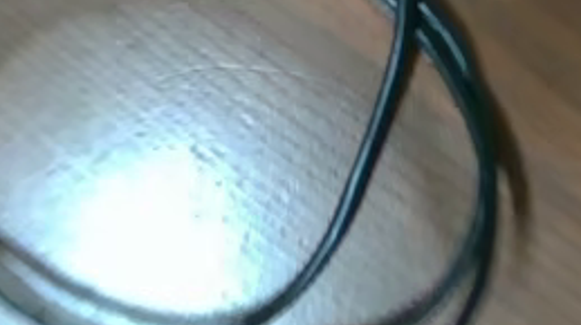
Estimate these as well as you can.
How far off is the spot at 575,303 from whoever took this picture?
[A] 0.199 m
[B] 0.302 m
A

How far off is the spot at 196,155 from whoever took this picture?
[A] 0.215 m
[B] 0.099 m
A

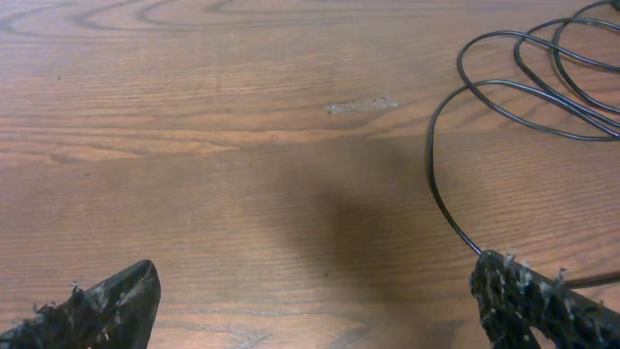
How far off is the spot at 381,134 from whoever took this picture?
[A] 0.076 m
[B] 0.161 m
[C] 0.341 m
C

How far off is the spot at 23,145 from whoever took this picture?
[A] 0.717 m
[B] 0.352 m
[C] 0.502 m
B

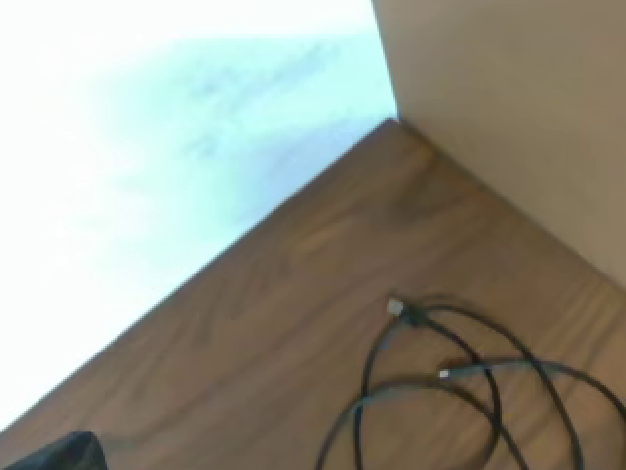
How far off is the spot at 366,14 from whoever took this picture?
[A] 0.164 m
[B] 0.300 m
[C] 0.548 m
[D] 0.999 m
C

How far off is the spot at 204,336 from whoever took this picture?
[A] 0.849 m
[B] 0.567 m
B

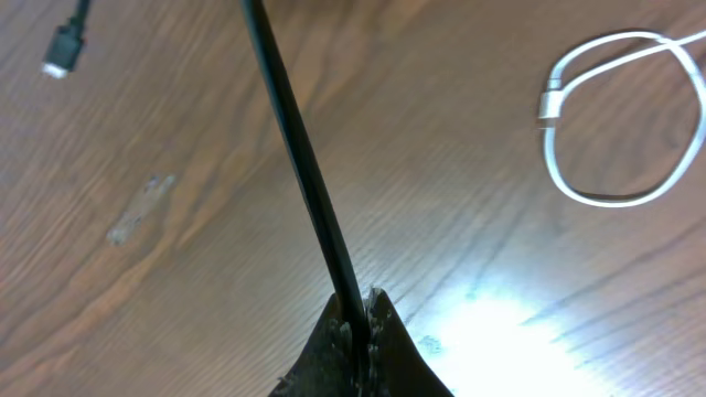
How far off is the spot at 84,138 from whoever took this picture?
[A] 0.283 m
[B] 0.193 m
A

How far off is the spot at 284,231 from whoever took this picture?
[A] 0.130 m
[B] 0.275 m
B

